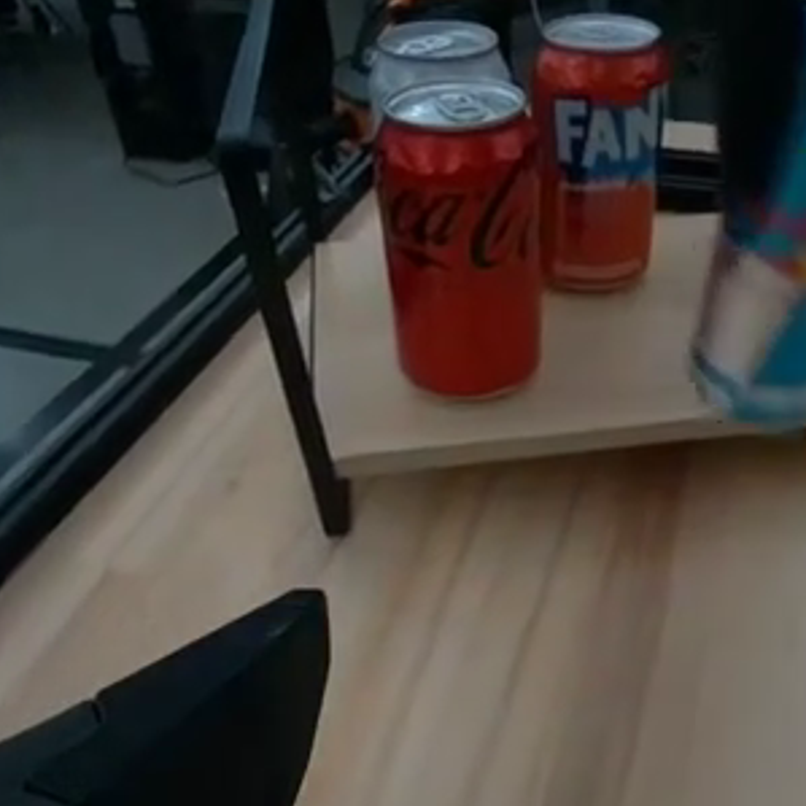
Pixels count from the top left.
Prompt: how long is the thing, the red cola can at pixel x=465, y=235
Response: Around 12.5 centimeters, longest side.

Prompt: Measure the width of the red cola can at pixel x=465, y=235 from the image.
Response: Just about 6.1 centimeters.

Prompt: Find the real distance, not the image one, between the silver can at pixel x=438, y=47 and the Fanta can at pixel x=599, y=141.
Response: That's roughly 8.4 centimeters.

